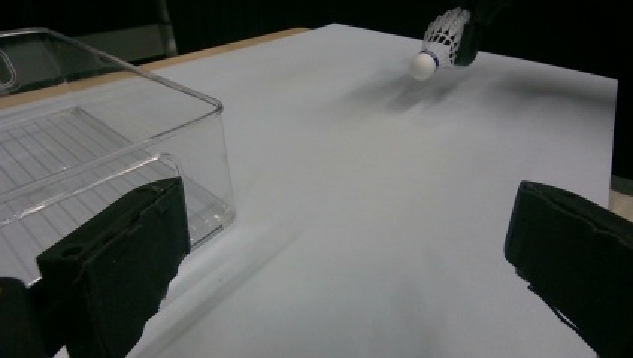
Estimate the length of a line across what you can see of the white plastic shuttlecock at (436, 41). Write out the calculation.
Actual size ≈ 3.8 cm
Edges: (424, 35), (456, 51)
Size in pixels = √((456 - 424)² + (51 - 35)²) = 36 px
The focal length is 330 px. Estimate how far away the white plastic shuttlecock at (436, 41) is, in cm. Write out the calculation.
Distance from the camera = focal length · actual size / size in pixels = 330 · 3.8 / 36 = 34.8 cm
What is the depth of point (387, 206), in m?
0.228
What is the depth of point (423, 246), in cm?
19.9
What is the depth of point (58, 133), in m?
0.291
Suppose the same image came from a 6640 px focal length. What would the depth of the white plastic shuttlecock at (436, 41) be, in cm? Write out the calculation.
Distance from the camera = focal length · actual size / size in pixels = 6640 · 3.8 / 36 = 700.9 cm
